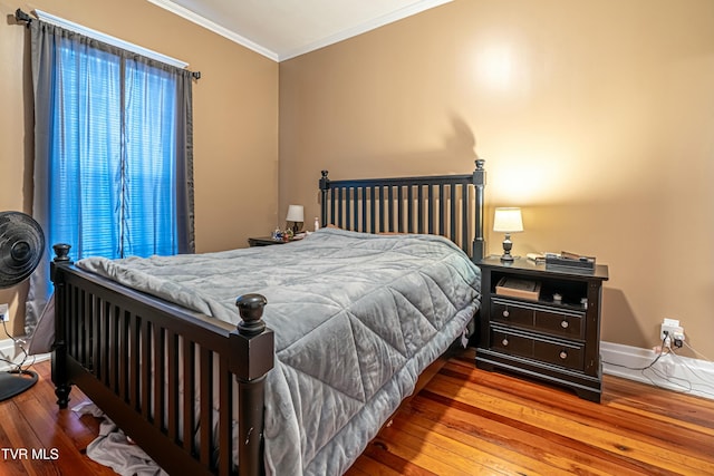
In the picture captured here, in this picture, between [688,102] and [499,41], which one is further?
[499,41]

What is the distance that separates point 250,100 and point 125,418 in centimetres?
334

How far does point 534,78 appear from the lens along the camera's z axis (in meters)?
2.57

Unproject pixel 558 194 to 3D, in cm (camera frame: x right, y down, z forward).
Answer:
(145, -31, 252)

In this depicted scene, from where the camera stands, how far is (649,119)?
2.20m

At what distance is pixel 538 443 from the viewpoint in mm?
1612

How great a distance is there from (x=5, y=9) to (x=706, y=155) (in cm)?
442

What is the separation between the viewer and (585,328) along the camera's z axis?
2039 mm

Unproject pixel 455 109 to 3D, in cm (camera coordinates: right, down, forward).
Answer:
(83, -108, 294)

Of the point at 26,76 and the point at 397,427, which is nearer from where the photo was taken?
the point at 397,427

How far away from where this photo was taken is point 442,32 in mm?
2979

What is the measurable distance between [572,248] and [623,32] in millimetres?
1430

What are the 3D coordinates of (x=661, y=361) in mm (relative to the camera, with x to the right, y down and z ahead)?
(1903, 775, 2189)

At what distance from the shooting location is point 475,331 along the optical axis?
8.68ft

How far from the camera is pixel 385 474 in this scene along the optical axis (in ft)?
4.63

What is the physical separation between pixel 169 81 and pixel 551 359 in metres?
3.68

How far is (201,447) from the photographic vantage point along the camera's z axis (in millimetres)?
1022

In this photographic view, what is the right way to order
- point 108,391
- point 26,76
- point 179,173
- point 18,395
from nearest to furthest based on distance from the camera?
point 108,391 < point 18,395 < point 26,76 < point 179,173

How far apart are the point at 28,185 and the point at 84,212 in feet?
1.12

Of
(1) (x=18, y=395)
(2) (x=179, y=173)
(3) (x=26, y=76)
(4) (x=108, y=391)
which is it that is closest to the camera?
(4) (x=108, y=391)

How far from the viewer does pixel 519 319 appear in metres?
2.25

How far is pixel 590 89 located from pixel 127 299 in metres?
2.94

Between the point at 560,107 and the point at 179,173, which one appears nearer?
the point at 560,107
